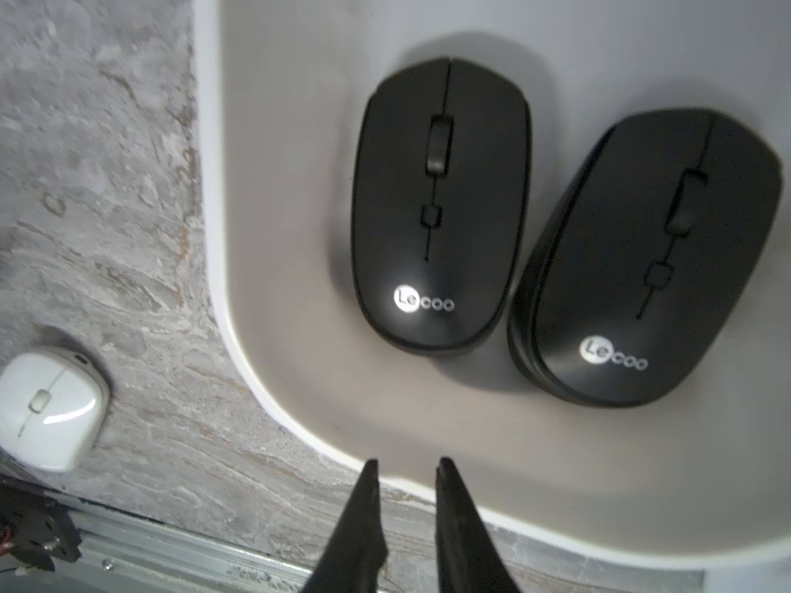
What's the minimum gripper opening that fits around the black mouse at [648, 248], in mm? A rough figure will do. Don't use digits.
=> Fifty-eight millimetres
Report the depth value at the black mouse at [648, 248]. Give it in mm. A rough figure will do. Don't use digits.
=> Ninety-one millimetres
